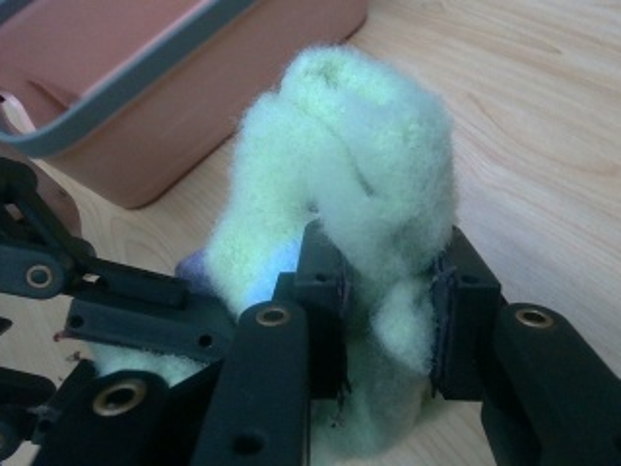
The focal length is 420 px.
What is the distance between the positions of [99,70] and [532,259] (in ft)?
1.292

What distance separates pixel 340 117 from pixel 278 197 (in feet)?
0.068

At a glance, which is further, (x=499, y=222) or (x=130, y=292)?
(x=499, y=222)

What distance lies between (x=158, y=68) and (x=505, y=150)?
203mm

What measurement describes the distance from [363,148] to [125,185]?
24.6 cm

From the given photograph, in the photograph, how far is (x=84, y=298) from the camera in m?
0.082

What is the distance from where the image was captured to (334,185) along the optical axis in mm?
82

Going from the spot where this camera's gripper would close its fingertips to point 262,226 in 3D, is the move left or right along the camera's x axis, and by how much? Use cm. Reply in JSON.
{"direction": "left", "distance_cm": 2.6}

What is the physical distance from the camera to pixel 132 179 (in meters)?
0.285

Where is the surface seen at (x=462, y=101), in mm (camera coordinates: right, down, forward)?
(97, -83, 262)

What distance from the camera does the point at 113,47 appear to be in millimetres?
392

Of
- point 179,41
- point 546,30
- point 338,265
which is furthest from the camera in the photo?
point 546,30

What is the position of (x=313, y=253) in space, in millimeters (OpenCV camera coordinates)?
(1, 4, 83)

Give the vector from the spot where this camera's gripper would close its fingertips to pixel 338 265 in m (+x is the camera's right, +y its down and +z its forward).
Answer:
(-0.011, 0.000, -0.032)

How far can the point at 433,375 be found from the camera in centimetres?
8.1

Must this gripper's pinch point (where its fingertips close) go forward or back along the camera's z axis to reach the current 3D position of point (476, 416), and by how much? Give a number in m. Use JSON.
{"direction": "forward", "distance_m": 0.069}

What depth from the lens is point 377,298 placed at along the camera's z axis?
0.084 m

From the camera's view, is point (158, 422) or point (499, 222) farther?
point (499, 222)

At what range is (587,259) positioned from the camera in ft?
0.638

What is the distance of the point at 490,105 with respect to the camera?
25.5 centimetres

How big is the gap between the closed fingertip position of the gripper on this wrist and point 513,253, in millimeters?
130

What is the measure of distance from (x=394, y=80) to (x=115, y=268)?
0.068 metres

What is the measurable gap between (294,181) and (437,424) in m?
0.149

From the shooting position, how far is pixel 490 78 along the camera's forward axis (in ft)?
0.865

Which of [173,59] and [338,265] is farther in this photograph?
[173,59]

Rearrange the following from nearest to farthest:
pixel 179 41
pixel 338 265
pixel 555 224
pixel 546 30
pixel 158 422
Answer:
pixel 158 422 < pixel 338 265 < pixel 555 224 < pixel 179 41 < pixel 546 30

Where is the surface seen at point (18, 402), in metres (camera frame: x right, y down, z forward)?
(-0.072, 0.042, 0.109)
